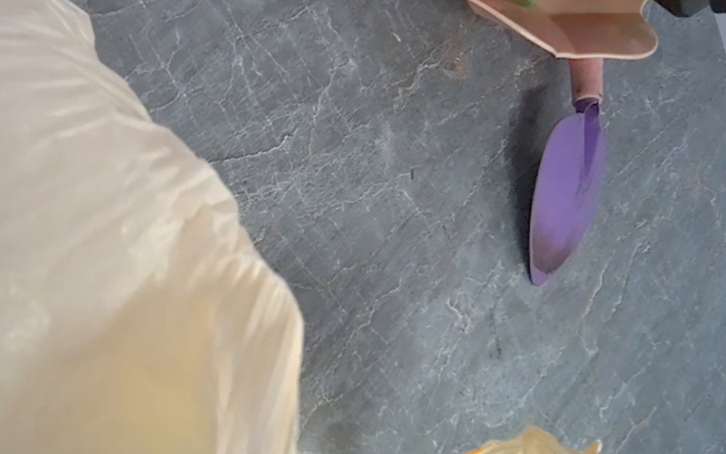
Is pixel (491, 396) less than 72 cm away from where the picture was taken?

Yes

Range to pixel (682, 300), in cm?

~50.6 cm

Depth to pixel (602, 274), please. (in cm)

~45.1 cm

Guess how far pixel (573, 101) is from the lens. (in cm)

~41.9 cm

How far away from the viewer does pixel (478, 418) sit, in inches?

~14.5 in

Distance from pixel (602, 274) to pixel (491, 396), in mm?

~129 mm

